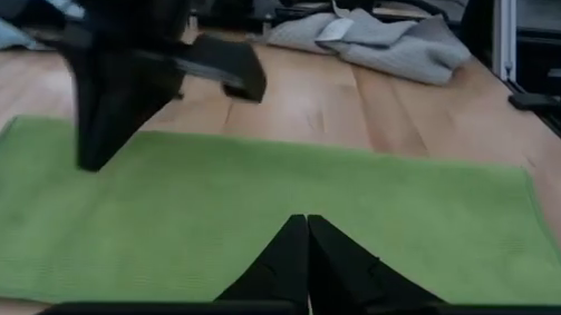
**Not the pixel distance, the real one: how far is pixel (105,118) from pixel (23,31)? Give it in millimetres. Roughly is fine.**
That's roughly 90 millimeters.

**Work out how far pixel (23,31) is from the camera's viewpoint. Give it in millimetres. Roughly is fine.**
Somewhere near 244 millimeters.

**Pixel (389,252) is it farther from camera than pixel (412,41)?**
no

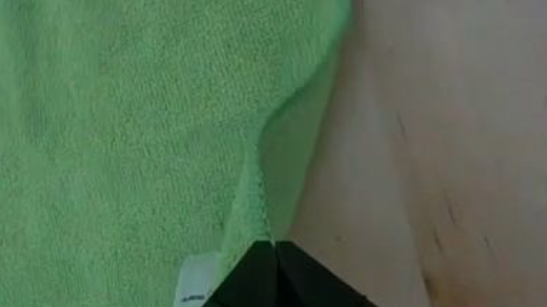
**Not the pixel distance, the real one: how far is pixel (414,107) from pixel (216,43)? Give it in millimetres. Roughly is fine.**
That's roughly 81 millimeters.

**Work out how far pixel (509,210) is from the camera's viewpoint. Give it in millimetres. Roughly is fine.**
Somewhere near 147 millimeters.

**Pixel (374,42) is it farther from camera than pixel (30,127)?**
no

